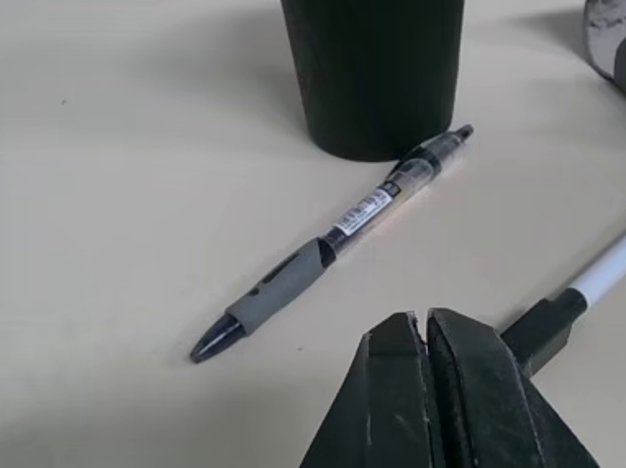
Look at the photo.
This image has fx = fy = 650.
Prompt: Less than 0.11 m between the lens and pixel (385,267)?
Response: no

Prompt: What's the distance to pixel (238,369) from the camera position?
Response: 0.187 m

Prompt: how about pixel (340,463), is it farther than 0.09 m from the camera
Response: no

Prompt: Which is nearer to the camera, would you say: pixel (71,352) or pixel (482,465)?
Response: pixel (482,465)

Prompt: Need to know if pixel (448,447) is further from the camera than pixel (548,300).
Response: no

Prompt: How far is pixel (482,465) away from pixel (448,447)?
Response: 0.006 m

